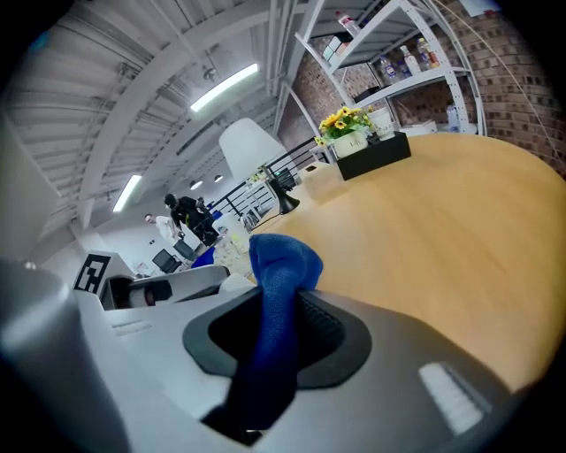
Question: how far is it the blue cloth at pixel x=279, y=265 to the surface at x=223, y=165
Use a full sentence.
Answer: The blue cloth at pixel x=279, y=265 and the surface at x=223, y=165 sit about 519 centimeters from each other.

Question: From the camera, how far is the blue cloth at pixel x=279, y=265? Use a full sentence.
Answer: The distance between the lens and the blue cloth at pixel x=279, y=265 is 10 centimeters.

Question: Depth to the surface at x=358, y=278, please. Use a full sentence.
Answer: The surface at x=358, y=278 has a depth from the camera of 16 centimeters.

Question: How far is the surface at x=317, y=107 from me, looking through this camera? Use a full sentence.
Answer: Measured from the camera, the surface at x=317, y=107 is 219 centimeters away.

Question: Which object, the surface at x=294, y=107 or the surface at x=283, y=327, has more distance to the camera? Use a full sentence.
Answer: Checking the surface at x=294, y=107 against the surface at x=283, y=327, the farther from the camera turns out to be the surface at x=294, y=107.

